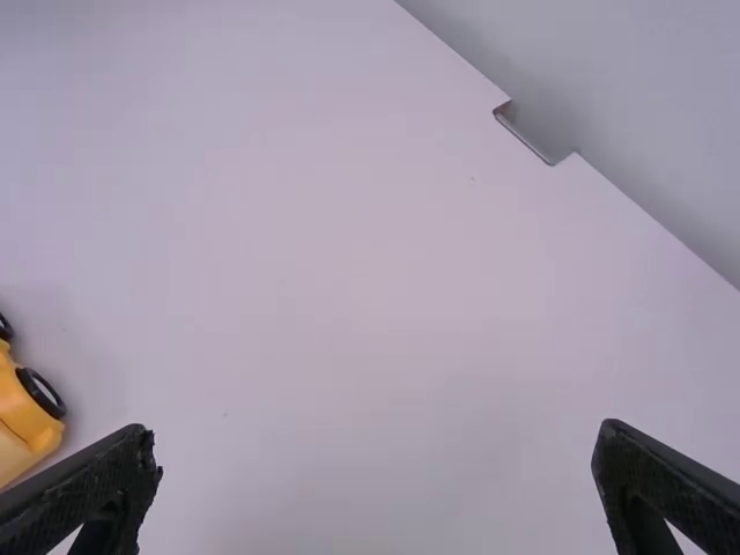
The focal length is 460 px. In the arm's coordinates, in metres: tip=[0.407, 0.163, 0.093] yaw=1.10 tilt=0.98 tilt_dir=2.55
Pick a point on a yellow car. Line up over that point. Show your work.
Yellow car: pixel (31, 409)
Going straight down, the gripper lands at: (327, 498)
Error right in the picture ≈ -0.125 m
Error up in the picture ≈ 0.030 m
Picture right, in the arm's axes = (cos(yaw), sin(yaw)) = (cos(1.10), sin(1.10)) = (0.454, 0.891)
Picture up, in the arm's axes = (-sin(yaw), cos(yaw)) = (-0.891, 0.454)
Move = error right × picture right + error up × picture up = -0.125 × (0.454, 0.891) + 0.030 × (-0.891, 0.454) = (-0.083, -0.098) m
New position = tip + move = (0.407, 0.163) + (-0.083, -0.098) = (0.324, 0.065) m
Distance to move = √((-0.083)² + (-0.098)²) = 0.128 m
Lined up before the move (within 0.02 m)? 0.128 ≥ 0.02, so no
